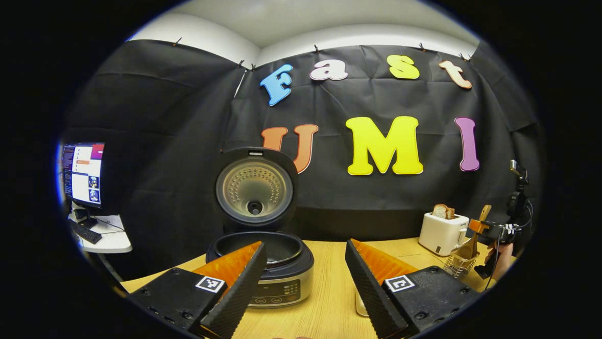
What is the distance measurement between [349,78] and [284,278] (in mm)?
967

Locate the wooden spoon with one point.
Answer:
[472,243]

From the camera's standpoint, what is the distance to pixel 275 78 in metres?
0.950

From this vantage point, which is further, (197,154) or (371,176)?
(197,154)

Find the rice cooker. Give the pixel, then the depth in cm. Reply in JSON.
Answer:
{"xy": [282, 281], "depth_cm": 19.0}

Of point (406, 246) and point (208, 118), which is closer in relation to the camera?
point (406, 246)

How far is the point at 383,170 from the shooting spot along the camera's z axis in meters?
0.603

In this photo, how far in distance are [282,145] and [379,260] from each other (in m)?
0.805

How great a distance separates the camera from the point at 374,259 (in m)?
0.096

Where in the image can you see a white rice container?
(359, 309)

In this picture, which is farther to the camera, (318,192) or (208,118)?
(208,118)

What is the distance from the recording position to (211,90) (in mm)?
848

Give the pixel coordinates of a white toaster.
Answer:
(443, 232)

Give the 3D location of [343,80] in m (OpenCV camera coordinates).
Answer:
(0.226, -0.561, 0.740)

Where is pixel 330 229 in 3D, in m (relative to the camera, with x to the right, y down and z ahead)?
(0.129, 0.306, 0.670)

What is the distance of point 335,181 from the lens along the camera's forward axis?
0.689m

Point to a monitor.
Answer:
(82, 174)

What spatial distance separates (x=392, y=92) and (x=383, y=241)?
2.601 feet

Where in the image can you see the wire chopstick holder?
(457, 265)

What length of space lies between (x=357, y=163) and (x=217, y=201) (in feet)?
1.814

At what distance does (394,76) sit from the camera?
0.596 m

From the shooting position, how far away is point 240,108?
1003mm

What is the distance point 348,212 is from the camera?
25.12 inches
